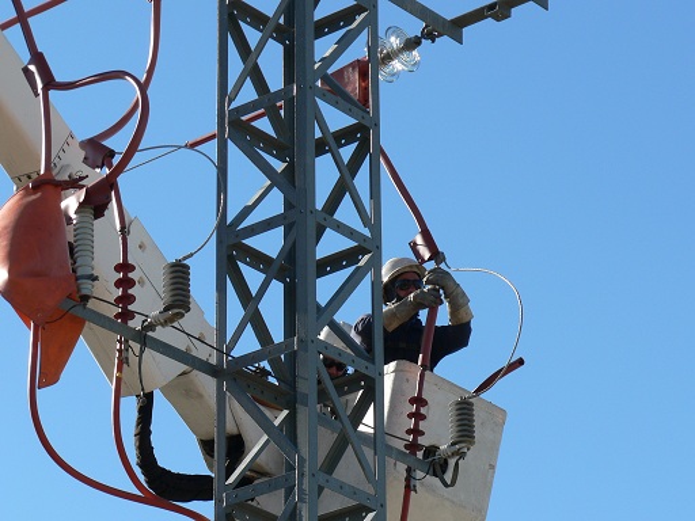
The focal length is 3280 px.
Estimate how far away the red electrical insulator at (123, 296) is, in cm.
1379.0
